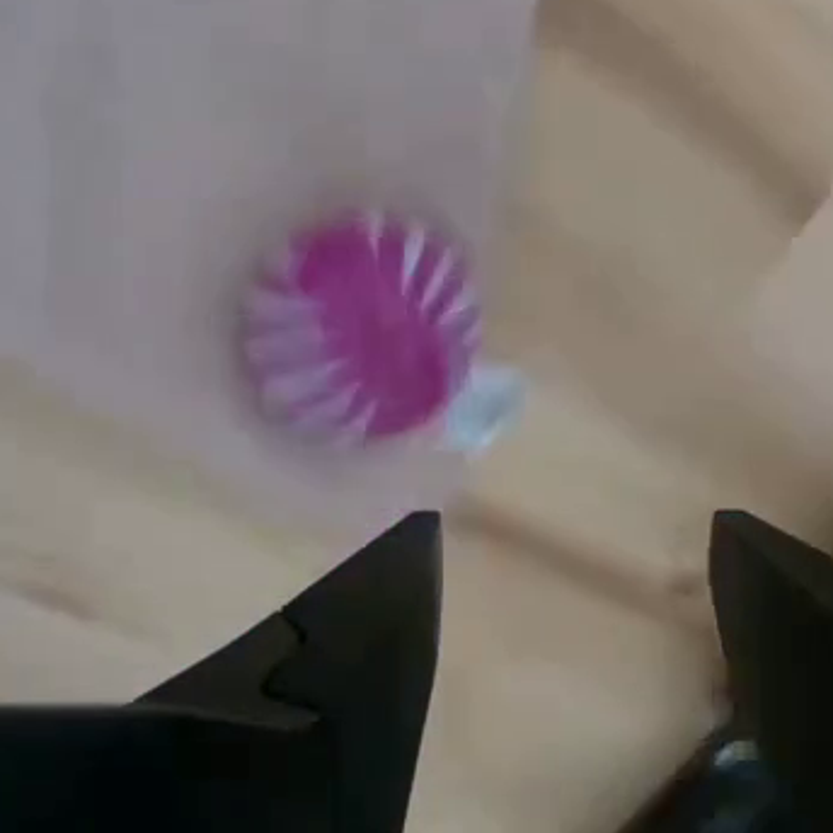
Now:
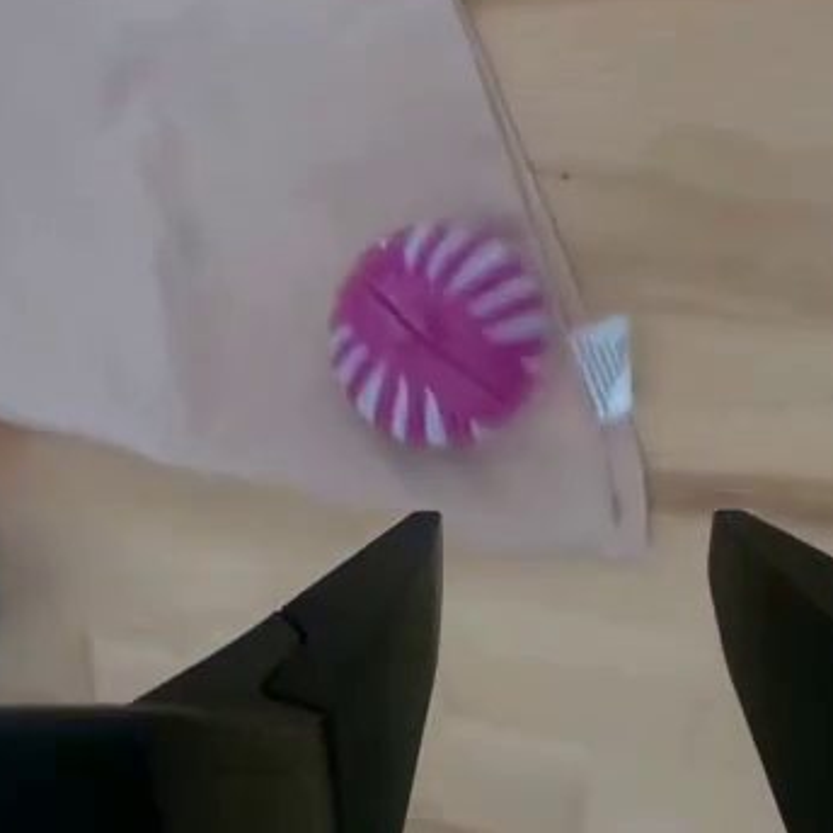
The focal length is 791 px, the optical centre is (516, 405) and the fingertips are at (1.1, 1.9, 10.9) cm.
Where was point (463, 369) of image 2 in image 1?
[396, 383]
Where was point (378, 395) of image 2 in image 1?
[319, 386]
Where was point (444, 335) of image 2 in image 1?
[407, 350]
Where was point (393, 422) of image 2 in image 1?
[311, 412]
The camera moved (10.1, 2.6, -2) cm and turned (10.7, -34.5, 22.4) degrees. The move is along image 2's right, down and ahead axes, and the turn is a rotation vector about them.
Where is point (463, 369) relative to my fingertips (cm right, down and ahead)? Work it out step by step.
Match in image 1: (396, 383)
Lens distortion: small
Without the rotation = (396, 383) rotated by (-10.7, 34.5, -22.4) degrees = (923, 488)
Parallax in x = 923 - 463 = 460 px
Pixels from centre = 923 - 516 = 407 px
Depth = (focal length * move right - pixels from centre * move ahead) / parallax = (791 * 10.1 - 407 * (-2)) / 460 = (7989.1 - (-814)) / 460 = 8803.1 / 460 = 19.1 cm
Right of the camera = (x - centre x) * depth / focal length = (463 - 516) * 19.1 / 791 = -1.3 cm
Down from the camera = (y - centre y) * depth / focal length = (369 - 405) * 19.1 / 791 = -0.9 cm
From the fingertips = (right, down, depth) - fingertips = (-1.3, -0.9, 19.1) - (1.1, 1.9, 10.9) = (-2.4, -2.8, 8.2) cm
Would the fingertips close on that exact spot? no
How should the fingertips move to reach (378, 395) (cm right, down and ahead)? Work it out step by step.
Match in image 1: (319, 386)
Lens distortion: small
Without the rotation = (319, 386) rotated by (-10.7, 34.5, -22.4) degrees = (841, 520)
Parallax in x = 841 - 378 = 463 px
Pixels from centre = 841 - 516 = 325 px
Depth = (focal length * move right - pixels from centre * move ahead) / parallax = (791 * 10.1 - 325 * (-2)) / 463 = (7989.1 - (-650)) / 463 = 8639.1 / 463 = 18.7 cm
Right of the camera = (x - centre x) * depth / focal length = (378 - 516) * 18.7 / 791 = -3.3 cm
Down from the camera = (y - centre y) * depth / focal length = (395 - 405) * 18.7 / 791 = -0.2 cm
From the fingertips = (right, down, depth) - fingertips = (-3.3, -0.2, 18.7) - (1.1, 1.9, 10.9) = (-4.4, -2.1, 7.8) cm
Would the fingertips close on that exact spot? no
